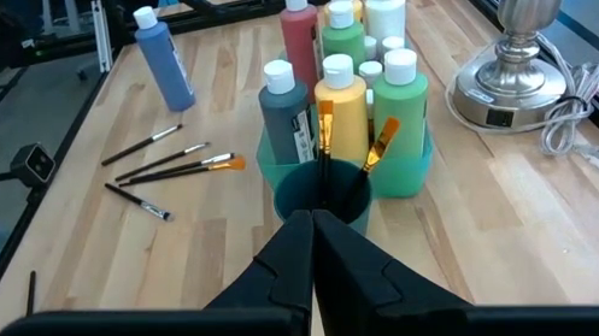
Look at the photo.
How big is the depth gap between the point at <580, 21> and the point at <467, 284> (mm)? Digits only.
Answer:
1806
How big is the depth gap between the point at <568, 117> and the point at <391, 135> (mm)? Digits only.
Answer:
96
How big is the depth gap between the point at <473, 228> and the point at <375, 259> (mm)? Digits only.
Answer:
329
